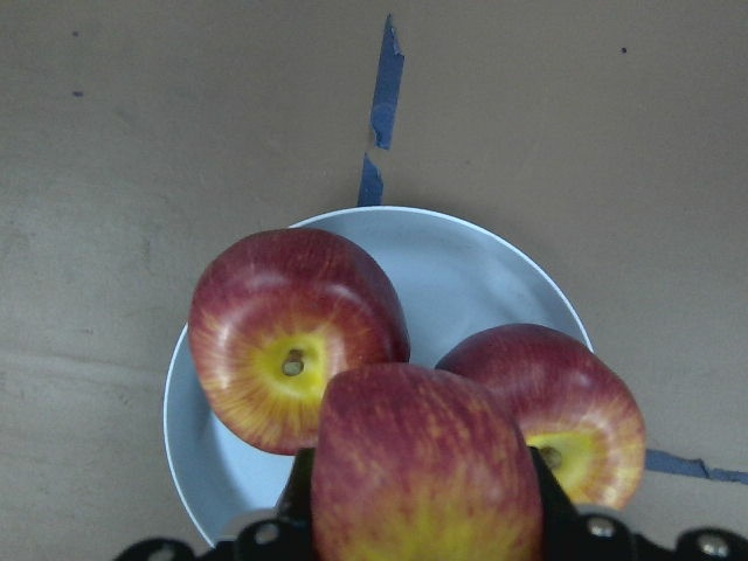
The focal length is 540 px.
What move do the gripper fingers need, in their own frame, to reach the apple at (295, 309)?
3.7 centimetres to the left, 5.0 centimetres up, 1.0 centimetres forward
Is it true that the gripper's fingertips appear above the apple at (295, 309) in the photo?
no
